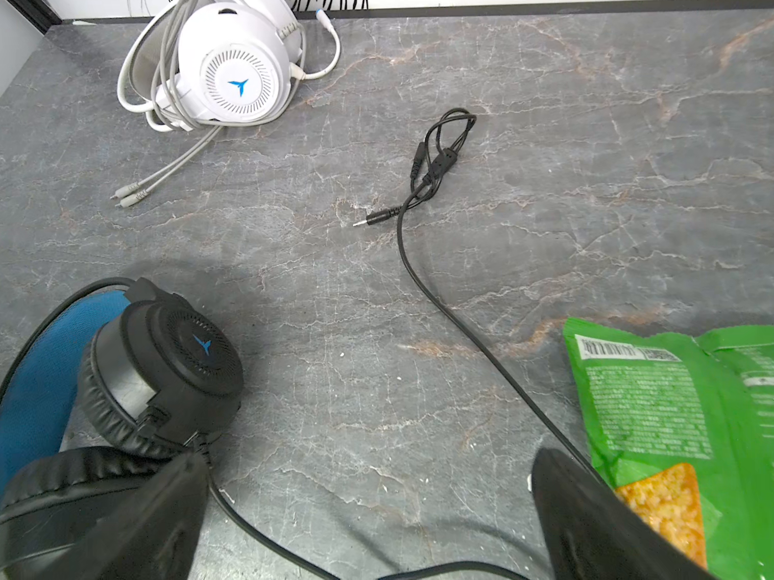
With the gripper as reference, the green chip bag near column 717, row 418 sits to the right.
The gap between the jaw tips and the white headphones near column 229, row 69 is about 32.8 centimeters.
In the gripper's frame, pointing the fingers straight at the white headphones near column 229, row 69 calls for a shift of 12.0 centimeters to the left and 10.2 centimeters up.
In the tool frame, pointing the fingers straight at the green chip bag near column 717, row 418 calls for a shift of 17.4 centimeters to the right and 4.9 centimeters down.
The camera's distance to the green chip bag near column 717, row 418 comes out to 16.9 centimeters.
